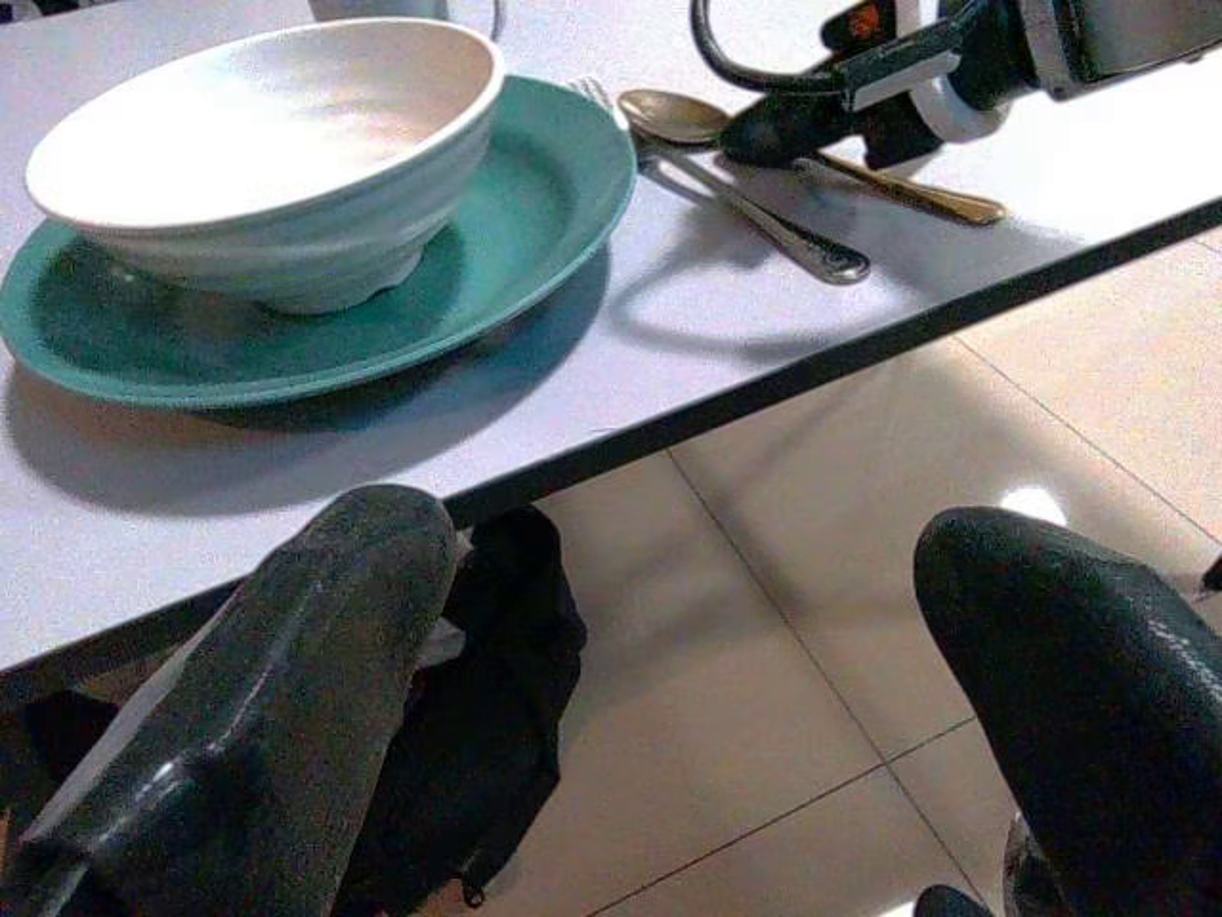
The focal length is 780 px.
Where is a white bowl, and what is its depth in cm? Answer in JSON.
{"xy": [281, 170], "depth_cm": 29.5}
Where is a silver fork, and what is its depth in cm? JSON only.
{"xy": [833, 262], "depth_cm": 26.3}
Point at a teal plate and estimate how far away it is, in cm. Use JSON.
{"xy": [111, 335], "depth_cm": 25.0}
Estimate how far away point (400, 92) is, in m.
0.294
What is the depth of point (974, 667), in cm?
8.8
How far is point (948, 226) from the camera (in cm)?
27.3
